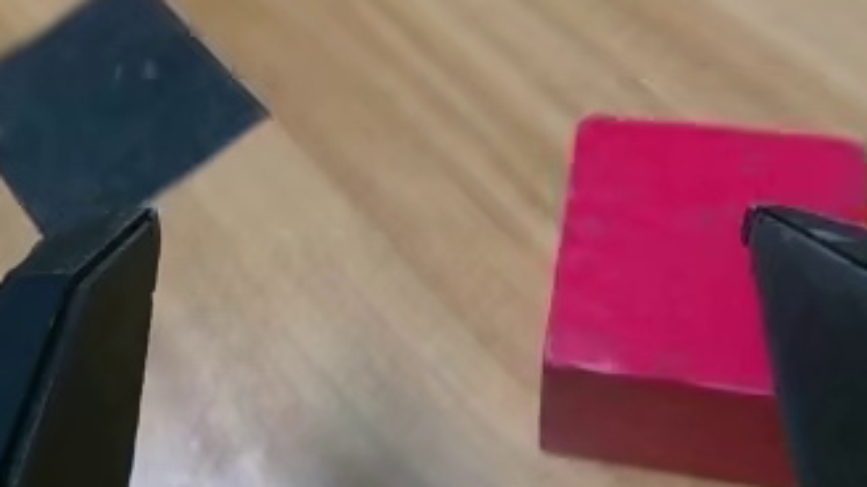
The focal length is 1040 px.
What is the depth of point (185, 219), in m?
0.19
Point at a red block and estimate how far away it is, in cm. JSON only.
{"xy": [660, 383], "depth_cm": 12.4}
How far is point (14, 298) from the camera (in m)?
0.10
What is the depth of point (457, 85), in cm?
20.0
